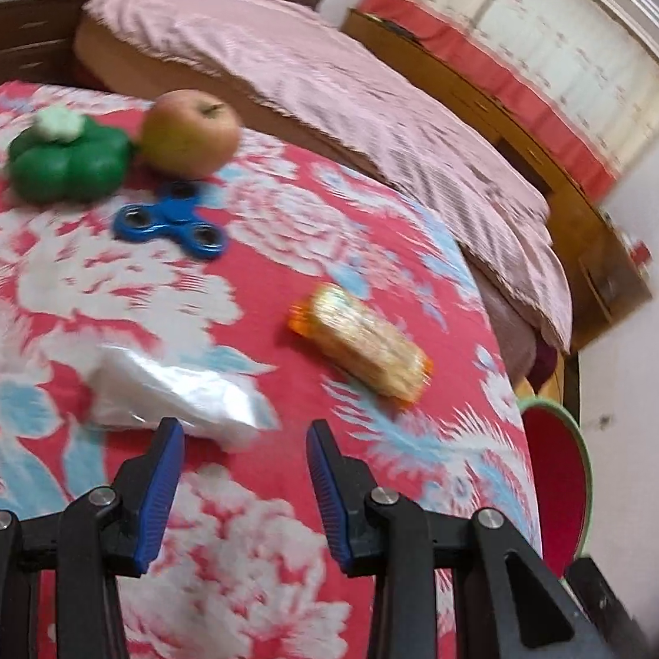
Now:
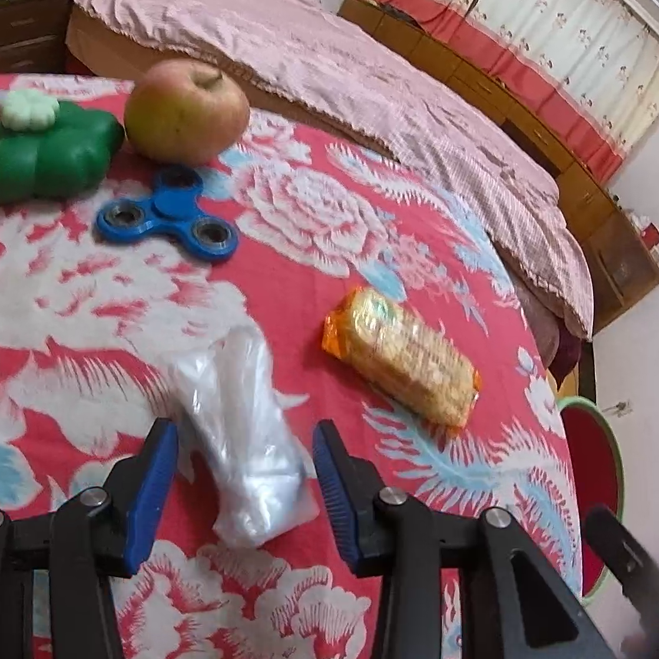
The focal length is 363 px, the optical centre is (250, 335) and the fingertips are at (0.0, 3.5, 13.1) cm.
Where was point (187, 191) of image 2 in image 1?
[188, 200]
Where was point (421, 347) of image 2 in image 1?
[375, 333]
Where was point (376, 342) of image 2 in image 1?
[335, 326]
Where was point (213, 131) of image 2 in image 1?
[212, 152]
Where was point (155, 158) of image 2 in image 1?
[162, 171]
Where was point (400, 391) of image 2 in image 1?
[354, 367]
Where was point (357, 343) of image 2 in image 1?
[319, 326]
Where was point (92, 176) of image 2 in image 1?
[111, 185]
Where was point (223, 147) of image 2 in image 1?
[220, 165]
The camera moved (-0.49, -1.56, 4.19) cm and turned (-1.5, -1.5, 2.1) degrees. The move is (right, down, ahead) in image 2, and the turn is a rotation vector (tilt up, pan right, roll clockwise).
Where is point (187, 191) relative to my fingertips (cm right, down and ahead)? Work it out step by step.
Same point in image 1: (188, 200)
Lens distortion: small
Corrected for the turn = (188, 200) rotated by (1.5, 1.5, -2.1) degrees = (192, 192)
Parallax in x = 192 - 187 = 5 px, too small to triangulate
Depth by eye ~ 18.5 cm
Right of the camera ~ -3.5 cm
Down from the camera ~ -7.8 cm
Offset = (right, down, depth) - fingertips = (-3.5, -7.8, 18.5) - (0.0, 3.5, 13.1) = (-3.5, -11.3, 5.4) cm
Between the fingers? no
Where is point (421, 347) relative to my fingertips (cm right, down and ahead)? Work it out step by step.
Same point in image 1: (375, 333)
Lens distortion: too large to triangulate
Depth by eye ~ 16.3 cm
Right of the camera ~ 8.3 cm
Down from the camera ~ 0.6 cm
Offset = (right, down, depth) - fingertips = (8.3, 0.6, 16.3) - (0.0, 3.5, 13.1) = (8.3, -2.9, 3.2) cm
Between the fingers? no
